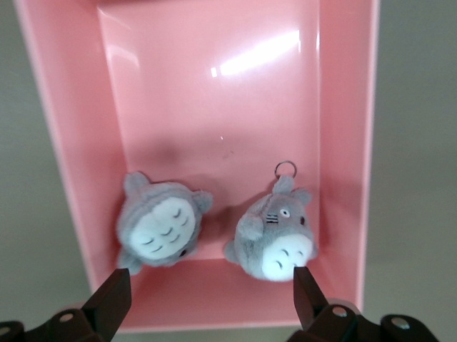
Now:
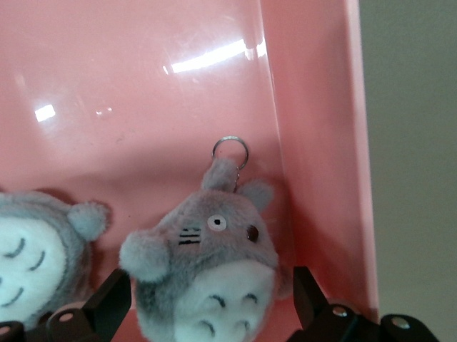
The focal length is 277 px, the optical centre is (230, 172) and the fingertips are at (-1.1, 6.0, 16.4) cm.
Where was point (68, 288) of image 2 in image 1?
[194, 238]
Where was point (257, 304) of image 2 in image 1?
[302, 256]
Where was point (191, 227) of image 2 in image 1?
[272, 214]
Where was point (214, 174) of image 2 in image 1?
[281, 185]
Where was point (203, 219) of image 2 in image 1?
[278, 210]
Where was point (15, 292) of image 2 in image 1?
[176, 235]
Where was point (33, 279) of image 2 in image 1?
[183, 230]
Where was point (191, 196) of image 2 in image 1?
[268, 196]
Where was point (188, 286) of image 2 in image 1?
[272, 243]
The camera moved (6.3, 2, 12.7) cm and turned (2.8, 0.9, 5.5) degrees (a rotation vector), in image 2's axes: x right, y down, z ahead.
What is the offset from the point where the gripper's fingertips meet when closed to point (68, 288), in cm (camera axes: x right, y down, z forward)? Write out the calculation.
In image 1: (194, 238)
Lens distortion: small
Without the rotation = (194, 238) rotated by (-2.8, -0.9, -5.5) degrees = (196, 256)
Parallax in x = 196 − 68 = 128 px
Pixels from centre = 196 − 230 = -34 px
Depth = (focal length × move right − pixels from centre × move ahead) ÷ parallax = (277 × 6.3 − (-34) × 12.7) ÷ 128 = (1745.1 − (-431.8)) ÷ 128 = 2176.9 ÷ 128 = 17.0 cm
Right of the camera ≈ -10.1 cm
Down from the camera ≈ 7.2 cm
Offset = (right, down, depth) − fingertips = (-10.1, 7.2, 17.0) − (-1.1, 6.0, 16.4) = (-9.0, 1.2, 0.6) cm
Between the fingers? no
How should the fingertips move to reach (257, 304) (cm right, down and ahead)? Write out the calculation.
In image 1: (302, 256)
Lens distortion: small
Without the rotation = (302, 256) rotated by (-2.8, -0.9, -5.5) degrees = (307, 263)
Parallax in x = 307 − 257 = 50 px
Pixels from centre = 307 − 230 = 77 px
Depth = (focal length × move right − pixels from centre × move ahead) ÷ parallax = (277 × 6.3 − 77 × 12.7) ÷ 50 = (1745.1 − 977.9) ÷ 50 = 767.2 ÷ 50 = 15.3 cm
Right of the camera = (x − centre x) × depth ÷ focal length = (257 − 230) × 15.3 ÷ 277 = 1.5 cm
Down from the camera = (y − centre y) × depth ÷ focal length = (304 − 172) × 15.3 ÷ 277 = 7.3 cm
Offset = (right, down, depth) − fingertips = (1.5, 7.3, 15.3) − (-1.1, 6.0, 16.4) = (2.6, 1.3, -1.1) cm
Between the fingers? maybe
